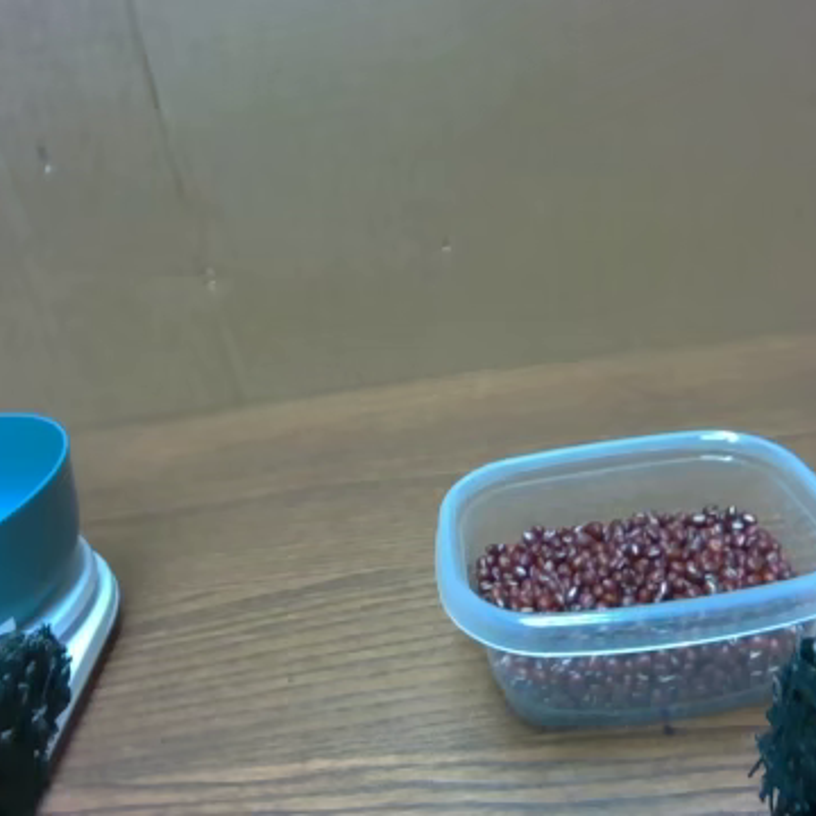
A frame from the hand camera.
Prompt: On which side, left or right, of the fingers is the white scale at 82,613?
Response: left

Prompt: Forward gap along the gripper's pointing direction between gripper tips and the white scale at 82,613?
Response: approx. 220 mm

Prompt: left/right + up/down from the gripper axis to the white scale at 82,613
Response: left by 175 mm and down by 179 mm

